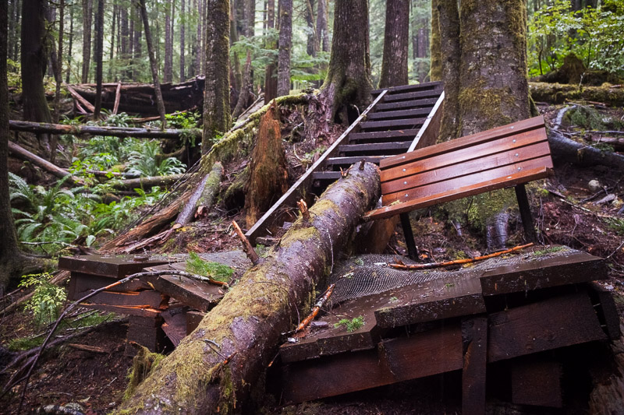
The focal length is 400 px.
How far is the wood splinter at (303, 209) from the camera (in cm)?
373.6
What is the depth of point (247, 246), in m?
3.22
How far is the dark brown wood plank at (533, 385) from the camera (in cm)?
216.0
